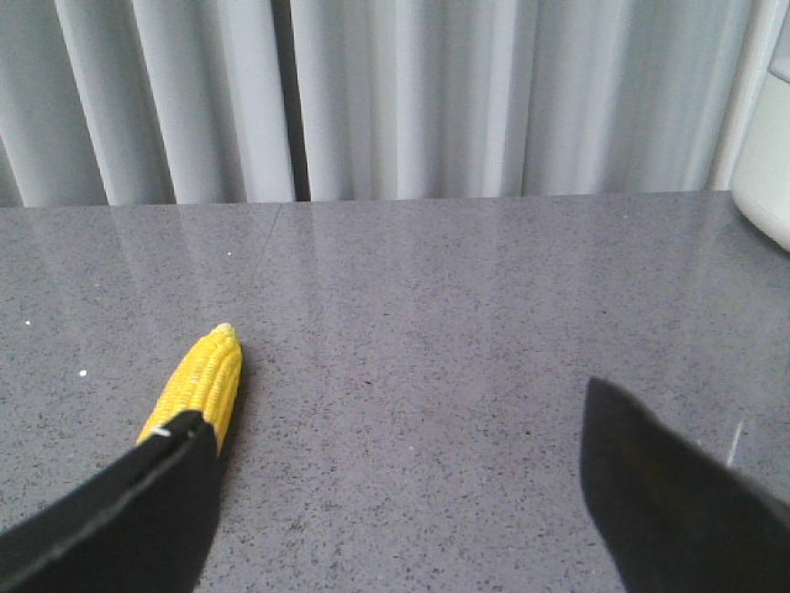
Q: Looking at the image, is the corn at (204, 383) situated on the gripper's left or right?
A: left
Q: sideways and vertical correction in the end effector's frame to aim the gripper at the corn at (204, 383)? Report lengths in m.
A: left: 0.130, then down: 0.136
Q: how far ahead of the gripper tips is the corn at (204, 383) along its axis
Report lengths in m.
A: 0.260
